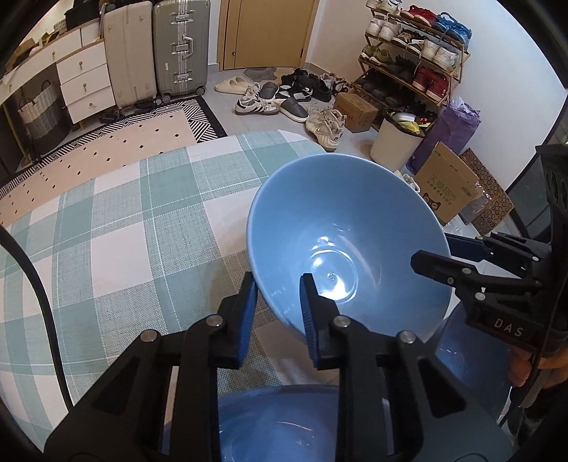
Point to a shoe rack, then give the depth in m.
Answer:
(415, 64), 1.136 m

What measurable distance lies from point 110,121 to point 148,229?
1.978 m

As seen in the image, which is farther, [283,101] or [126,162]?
[283,101]

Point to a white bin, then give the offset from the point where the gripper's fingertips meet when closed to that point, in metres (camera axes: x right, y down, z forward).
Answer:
[394, 142], offset (0.735, -0.548, 1.059)

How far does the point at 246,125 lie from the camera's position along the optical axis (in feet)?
4.952

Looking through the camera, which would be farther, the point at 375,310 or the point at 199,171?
the point at 199,171

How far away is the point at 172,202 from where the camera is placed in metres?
0.246

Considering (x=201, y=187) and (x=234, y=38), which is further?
(x=234, y=38)

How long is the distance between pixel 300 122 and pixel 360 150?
0.521 m

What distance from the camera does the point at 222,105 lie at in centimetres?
164.9

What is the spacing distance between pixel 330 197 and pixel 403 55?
1960 millimetres

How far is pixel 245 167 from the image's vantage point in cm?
29.9

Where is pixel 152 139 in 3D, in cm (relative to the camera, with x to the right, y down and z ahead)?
(-95.4, -62.1, 133.6)

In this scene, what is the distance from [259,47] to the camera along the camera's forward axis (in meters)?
2.037

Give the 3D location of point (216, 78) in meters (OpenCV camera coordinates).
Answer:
(-0.731, -1.666, 2.026)

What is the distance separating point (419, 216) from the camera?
196 mm

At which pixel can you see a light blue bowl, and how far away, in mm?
(348, 242), 231 mm

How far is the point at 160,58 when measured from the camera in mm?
1149

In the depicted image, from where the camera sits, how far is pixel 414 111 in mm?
1252

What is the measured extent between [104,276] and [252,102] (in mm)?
1660
